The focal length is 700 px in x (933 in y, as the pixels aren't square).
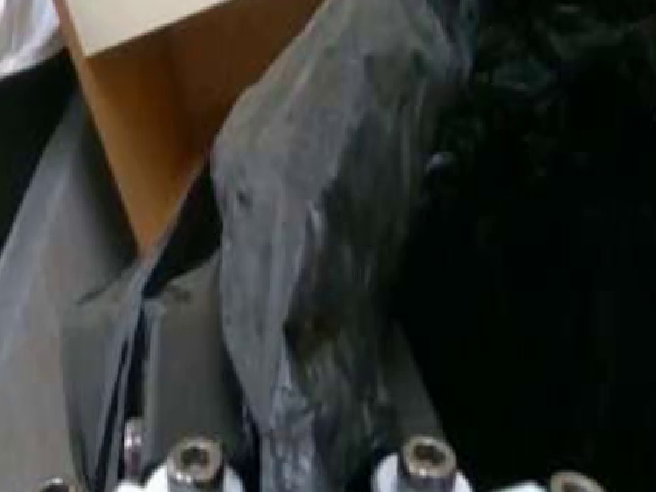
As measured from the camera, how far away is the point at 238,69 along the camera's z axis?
3.487 ft

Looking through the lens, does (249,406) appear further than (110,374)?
No

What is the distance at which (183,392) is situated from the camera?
0.110 m

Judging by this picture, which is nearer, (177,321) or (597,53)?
(177,321)

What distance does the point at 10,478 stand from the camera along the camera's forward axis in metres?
0.552

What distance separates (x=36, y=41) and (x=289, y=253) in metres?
0.718

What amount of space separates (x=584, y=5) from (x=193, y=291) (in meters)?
0.095

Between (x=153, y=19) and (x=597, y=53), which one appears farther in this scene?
(x=153, y=19)

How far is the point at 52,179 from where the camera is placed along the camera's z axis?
764 millimetres

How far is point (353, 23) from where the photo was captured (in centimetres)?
13.0

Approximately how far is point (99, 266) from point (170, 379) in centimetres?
75.1

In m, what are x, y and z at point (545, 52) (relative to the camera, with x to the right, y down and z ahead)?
(0.045, -0.031, 0.161)

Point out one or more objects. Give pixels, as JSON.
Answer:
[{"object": "black bag liner", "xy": [547, 216]}]

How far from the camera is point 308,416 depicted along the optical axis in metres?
0.098

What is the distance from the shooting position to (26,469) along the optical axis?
1.885 ft

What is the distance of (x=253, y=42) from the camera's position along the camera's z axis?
1.048 meters

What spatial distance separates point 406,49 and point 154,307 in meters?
0.057

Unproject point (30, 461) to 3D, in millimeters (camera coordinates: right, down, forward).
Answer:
(-266, 144, 587)
